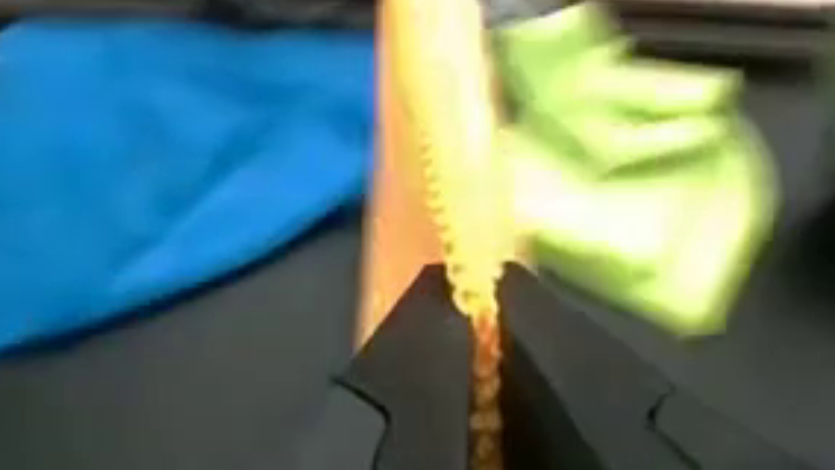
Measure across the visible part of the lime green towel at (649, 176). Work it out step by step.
True size ≈ 15.4 cm
Edges: (519, 113), (765, 233)
Size in the image = sqrt((765 - 519)^2 + (233 - 113)^2) = 274 px
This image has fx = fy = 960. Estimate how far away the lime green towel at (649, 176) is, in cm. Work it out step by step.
Distance from the camera = focal length * true size / size in the image = 960 * 15.4 / 274 = 54.0 cm
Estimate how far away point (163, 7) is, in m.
0.65
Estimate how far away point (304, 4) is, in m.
0.65
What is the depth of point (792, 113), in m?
0.63
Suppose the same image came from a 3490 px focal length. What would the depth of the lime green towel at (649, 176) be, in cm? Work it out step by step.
Distance from the camera = focal length * true size / size in the image = 3490 * 15.4 / 274 = 196.2 cm
